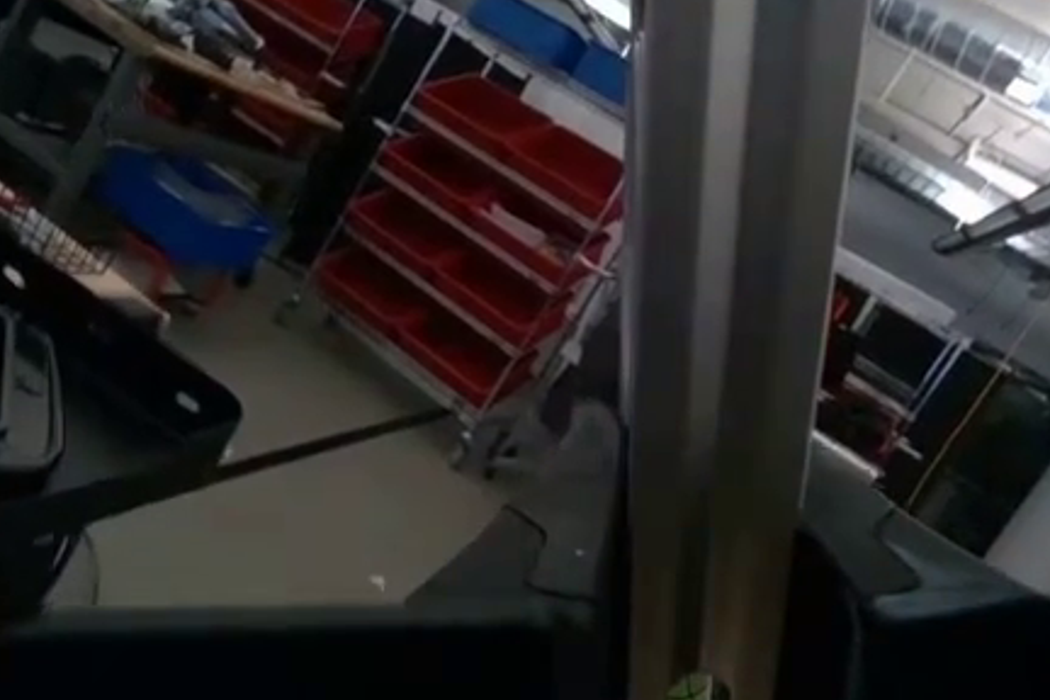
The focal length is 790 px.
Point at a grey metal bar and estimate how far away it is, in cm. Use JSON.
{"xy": [752, 3], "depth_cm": 6.1}
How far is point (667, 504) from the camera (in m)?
0.073
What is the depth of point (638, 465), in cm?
7.3
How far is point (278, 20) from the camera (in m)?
3.996
